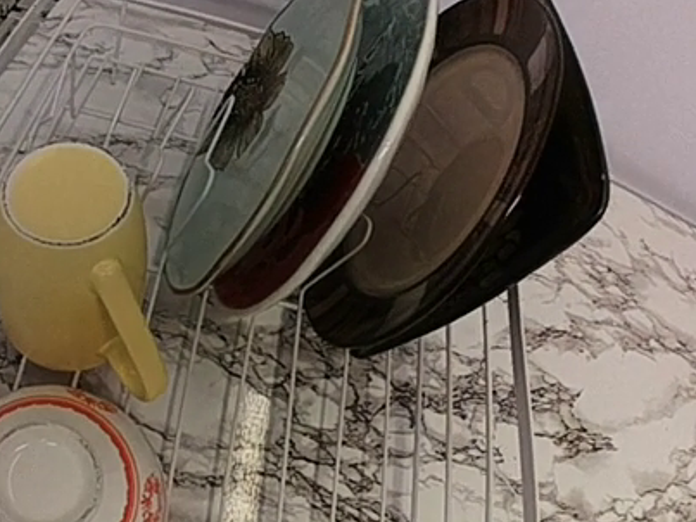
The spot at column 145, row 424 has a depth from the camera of 30.5 centimeters.
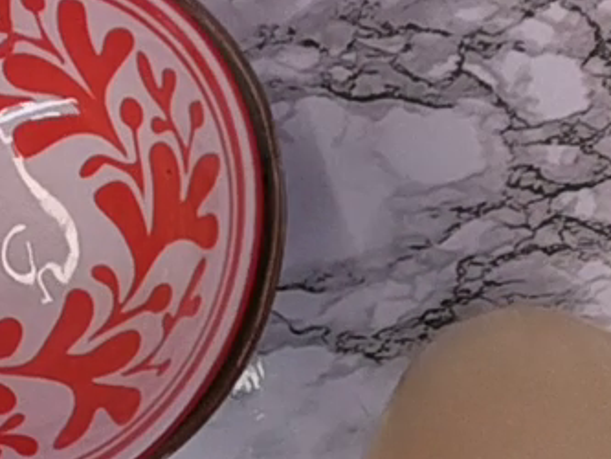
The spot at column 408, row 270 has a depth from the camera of 18.0 centimeters.
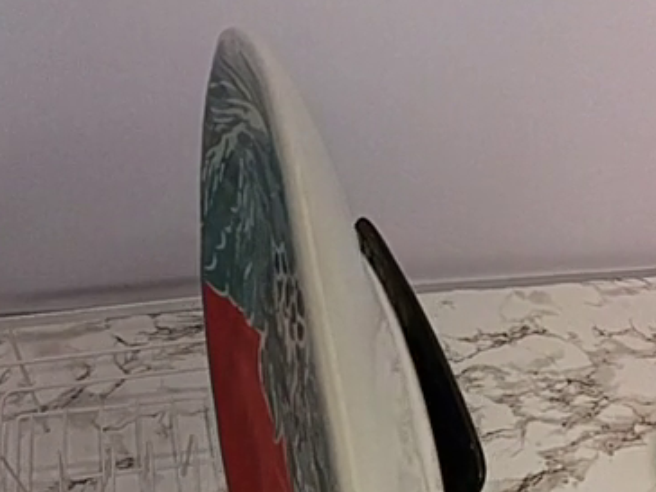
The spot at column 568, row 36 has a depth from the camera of 48.3 centimeters.
